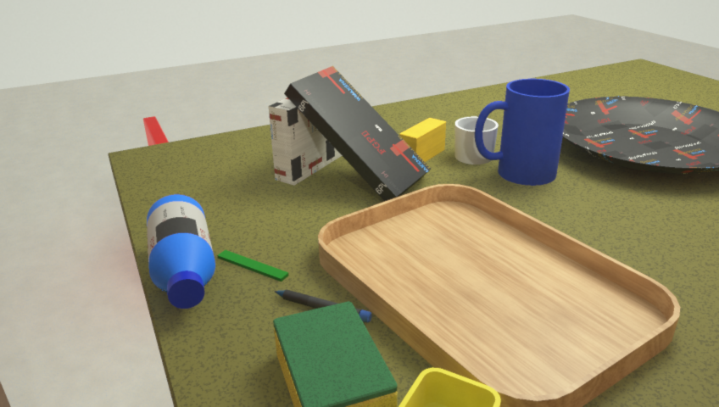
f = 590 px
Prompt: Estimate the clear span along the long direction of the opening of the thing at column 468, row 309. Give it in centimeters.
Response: 28.6

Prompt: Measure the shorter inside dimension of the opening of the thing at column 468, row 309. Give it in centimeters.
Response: 19.7

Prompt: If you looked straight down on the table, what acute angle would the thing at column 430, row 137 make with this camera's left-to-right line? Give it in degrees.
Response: 52

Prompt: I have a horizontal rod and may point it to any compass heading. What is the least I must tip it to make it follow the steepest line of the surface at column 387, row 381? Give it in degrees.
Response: 0

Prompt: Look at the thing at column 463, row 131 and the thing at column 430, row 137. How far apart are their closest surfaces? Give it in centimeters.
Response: 1.6

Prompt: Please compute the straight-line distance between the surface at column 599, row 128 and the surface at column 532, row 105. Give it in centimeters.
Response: 24.9

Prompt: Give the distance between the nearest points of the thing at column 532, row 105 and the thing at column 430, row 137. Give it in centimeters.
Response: 7.0

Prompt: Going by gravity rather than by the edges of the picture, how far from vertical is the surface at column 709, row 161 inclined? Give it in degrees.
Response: 89

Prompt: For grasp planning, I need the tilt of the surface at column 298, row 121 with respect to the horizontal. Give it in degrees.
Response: 90

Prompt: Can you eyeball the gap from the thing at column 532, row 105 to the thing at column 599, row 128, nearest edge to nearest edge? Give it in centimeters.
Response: 2.7

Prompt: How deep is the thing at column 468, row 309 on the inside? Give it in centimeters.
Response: 2.0

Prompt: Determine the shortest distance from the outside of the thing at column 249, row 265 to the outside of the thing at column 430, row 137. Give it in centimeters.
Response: 27.7

